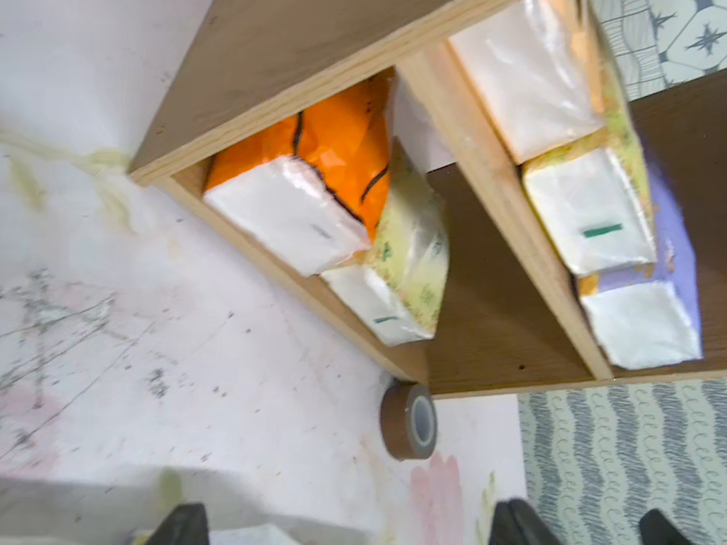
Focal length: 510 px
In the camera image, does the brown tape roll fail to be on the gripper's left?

Yes.

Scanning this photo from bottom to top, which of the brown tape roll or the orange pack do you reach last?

The orange pack.

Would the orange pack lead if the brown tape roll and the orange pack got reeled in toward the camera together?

Yes.

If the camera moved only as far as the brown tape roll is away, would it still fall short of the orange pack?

No.

